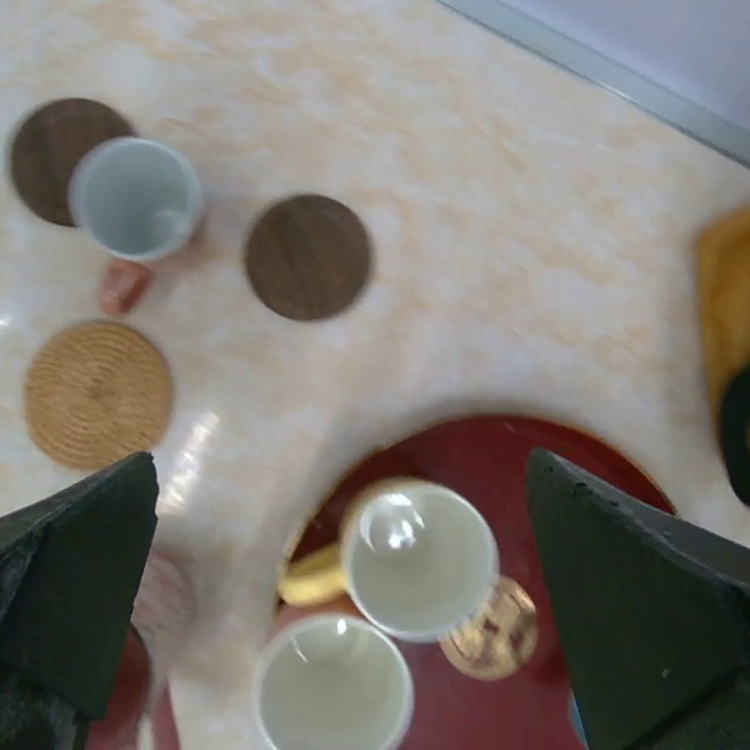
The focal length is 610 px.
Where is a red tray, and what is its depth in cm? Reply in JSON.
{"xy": [485, 453], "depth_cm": 43.3}
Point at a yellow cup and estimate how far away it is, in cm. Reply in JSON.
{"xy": [417, 557], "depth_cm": 40.9}
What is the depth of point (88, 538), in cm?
10.8
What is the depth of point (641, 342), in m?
0.452
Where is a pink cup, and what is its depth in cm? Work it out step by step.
Pixel: (332, 682)
Endpoints: (257, 673), (410, 673)
Span in the image = 410 − 257 = 153 px
Actual span ≈ 8.0 cm
Depth = focal length × actual span ÷ span in the image = 610 × 8.0 ÷ 153 = 31.9 cm
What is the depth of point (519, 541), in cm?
43.2
